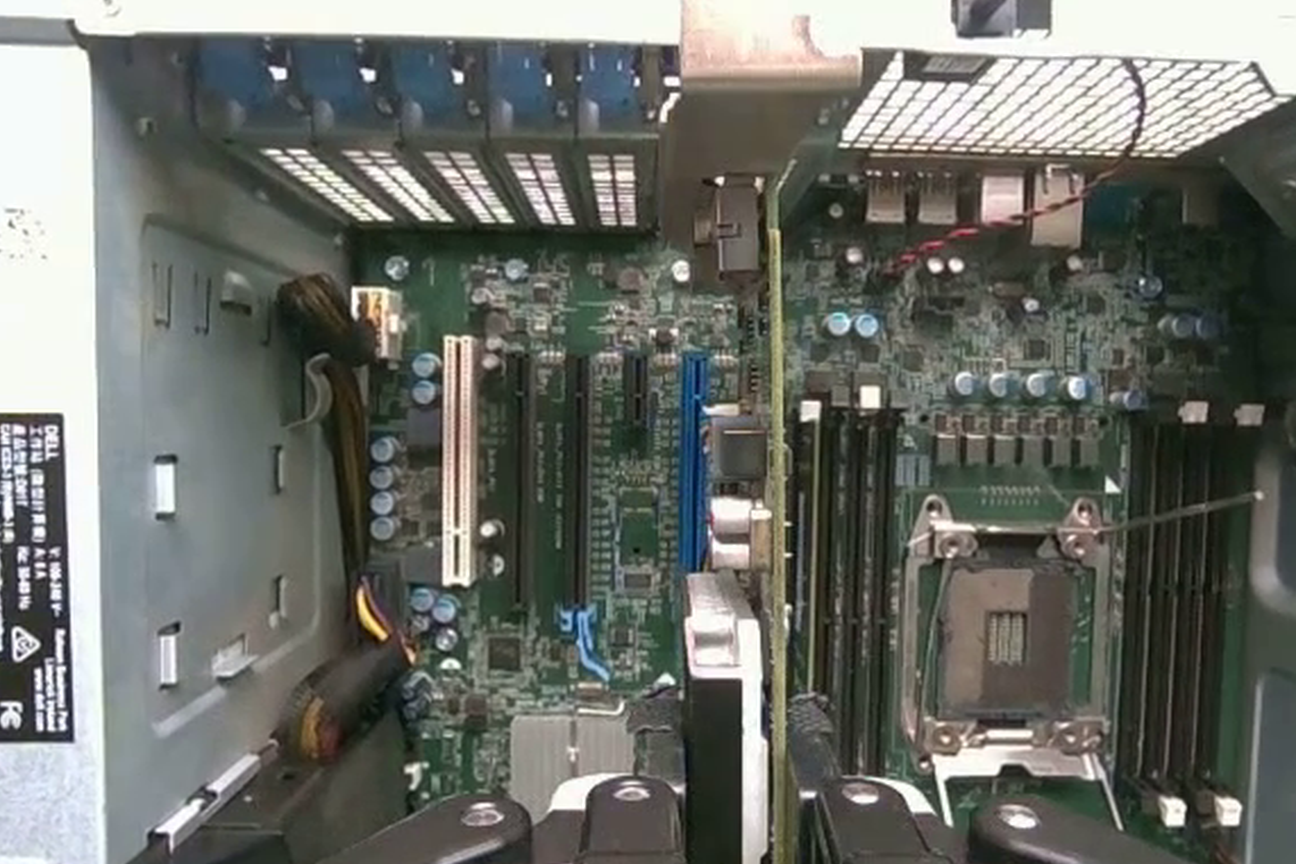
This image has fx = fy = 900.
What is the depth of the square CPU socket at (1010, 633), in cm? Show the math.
Physical span ≈ 5.6 cm
Edges: (1010, 568), (1010, 719)
Apparent span = 719 - 568 = 151 px
Depth = focal length * physical span / apparent span = 900 * 5.6 / 151 = 33.4 cm
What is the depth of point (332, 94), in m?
0.198
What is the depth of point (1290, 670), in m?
0.309
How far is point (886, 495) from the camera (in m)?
0.320
